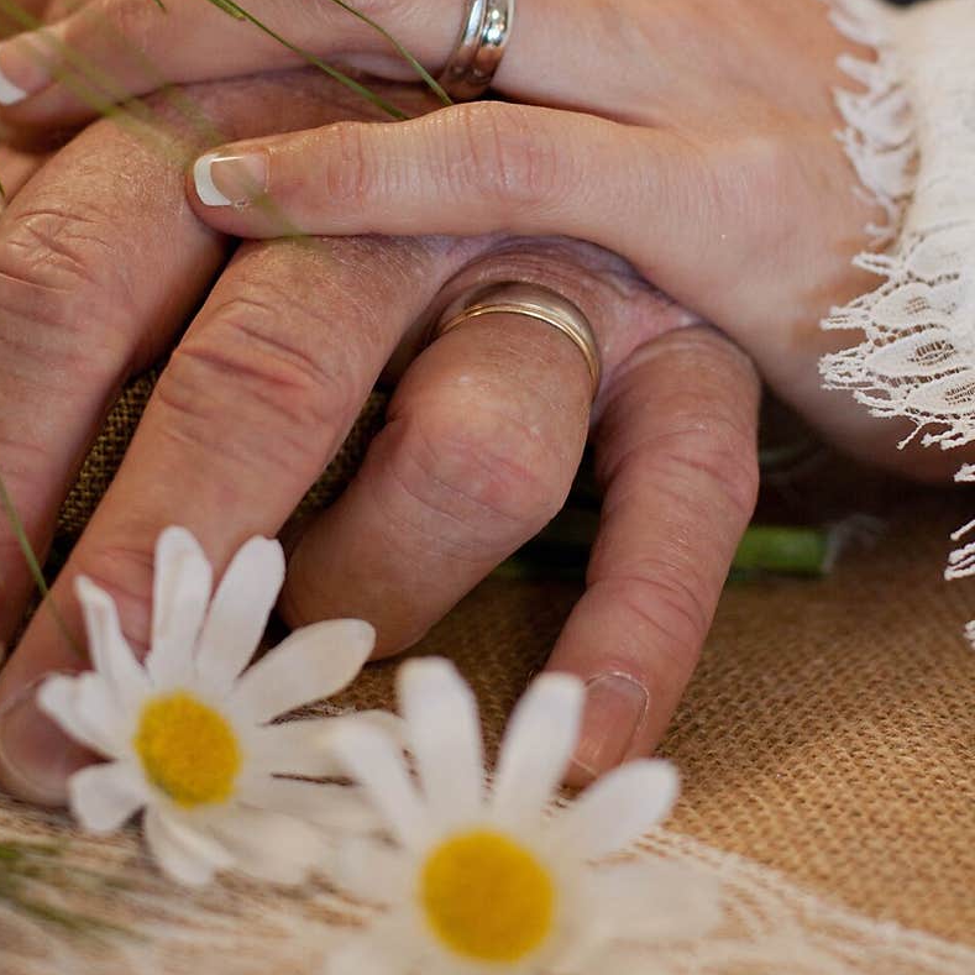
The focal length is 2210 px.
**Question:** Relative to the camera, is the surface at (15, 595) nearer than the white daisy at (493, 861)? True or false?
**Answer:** False.

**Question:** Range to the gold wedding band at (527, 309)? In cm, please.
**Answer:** 30.8 cm.

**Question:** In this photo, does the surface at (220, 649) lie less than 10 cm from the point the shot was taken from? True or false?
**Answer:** False.

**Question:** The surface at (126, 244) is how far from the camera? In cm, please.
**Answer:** 29.6 cm.

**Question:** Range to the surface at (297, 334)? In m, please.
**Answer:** 0.285 m.

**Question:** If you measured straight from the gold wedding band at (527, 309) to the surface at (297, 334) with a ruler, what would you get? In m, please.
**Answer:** 0.038 m.

